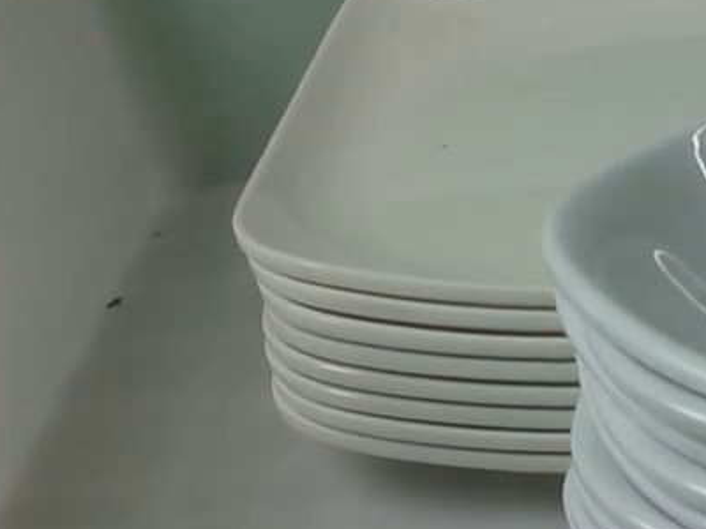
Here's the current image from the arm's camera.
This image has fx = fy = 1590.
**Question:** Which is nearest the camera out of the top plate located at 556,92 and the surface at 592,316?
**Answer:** The surface at 592,316.

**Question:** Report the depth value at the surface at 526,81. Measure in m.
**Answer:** ~0.52 m.

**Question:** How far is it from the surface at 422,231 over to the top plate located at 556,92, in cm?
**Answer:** ~10 cm.

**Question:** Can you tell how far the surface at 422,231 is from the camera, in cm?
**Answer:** ~44 cm.

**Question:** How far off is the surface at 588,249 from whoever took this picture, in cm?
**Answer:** ~27 cm.

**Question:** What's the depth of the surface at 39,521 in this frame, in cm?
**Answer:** ~46 cm.

